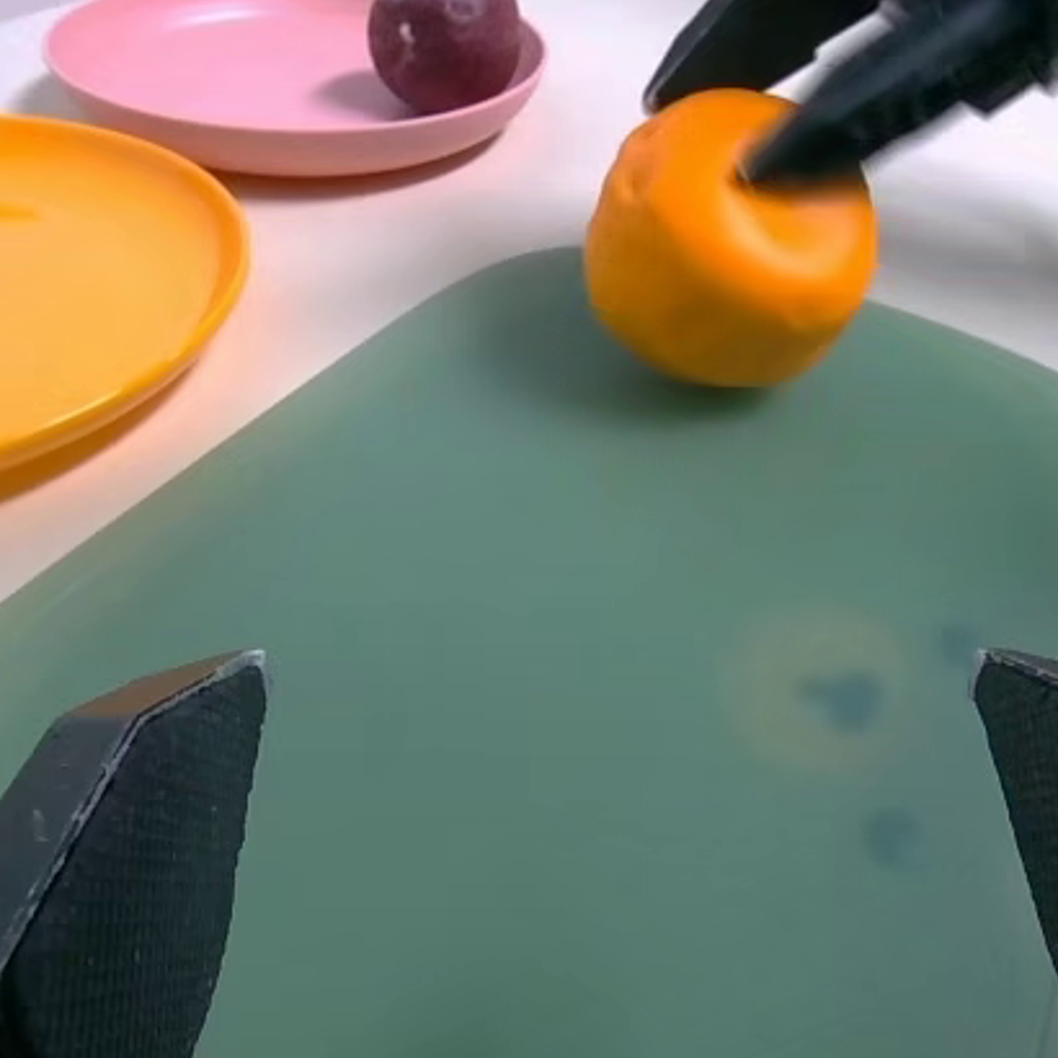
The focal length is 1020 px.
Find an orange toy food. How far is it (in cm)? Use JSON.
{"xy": [726, 282], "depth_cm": 24.0}
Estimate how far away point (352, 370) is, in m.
0.280
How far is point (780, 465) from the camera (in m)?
0.255
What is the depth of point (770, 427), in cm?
26.6
